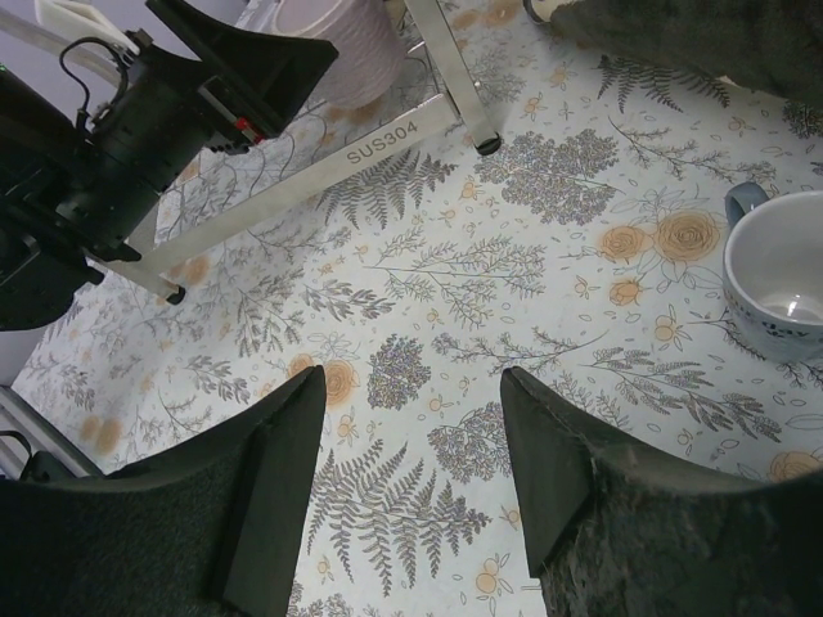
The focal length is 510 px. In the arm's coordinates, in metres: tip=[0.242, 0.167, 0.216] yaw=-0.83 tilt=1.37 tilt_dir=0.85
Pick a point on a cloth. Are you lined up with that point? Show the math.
Cloth: at (425, 256)
Going straight down, the gripper lands at: (568, 478)
Offset right in the image ≈ -0.097 m
Offset up in the image ≈ 0.190 m
Image right, in the arm's axes = (cos(yaw), sin(yaw)) = (cos(-0.83), sin(-0.83)) = (0.675, -0.738)
Image up, in the arm's axes = (-sin(yaw), cos(yaw)) = (0.738, 0.675)
Move = offset right * image right + offset up * image up = -0.097 * (0.675, -0.738) + 0.190 * (0.738, 0.675) = (0.075, 0.200) m
Target = tip + move = (0.242, 0.167) + (0.075, 0.200) = (0.317, 0.367) m
Length of the move = sqrt(0.075^2 + 0.200^2) = 0.214 m
Lined up (within 0.02 m)? 0.214 >= 0.02, so no
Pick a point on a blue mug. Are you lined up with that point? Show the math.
Blue mug: at (778, 277)
Going straight down, the gripper lands at: (568, 478)
Offset right in the image ≈ 0.135 m
Offset up in the image ≈ 0.095 m
Image right, in the arm's axes = (cos(yaw), sin(yaw)) = (cos(-0.83), sin(-0.83)) = (0.675, -0.738)
Image up, in the arm's axes = (-sin(yaw), cos(yaw)) = (0.738, 0.675)
Move = offset right * image right + offset up * image up = 0.135 * (0.675, -0.738) + 0.095 * (0.738, 0.675) = (0.161, -0.036) m
Target = tip + move = (0.242, 0.167) + (0.161, -0.036) = (0.403, 0.131) m
Length of the move = sqrt(0.161^2 + (-0.036)^2) = 0.165 m
Lined up (within 0.02 m)? 0.165 >= 0.02, so no
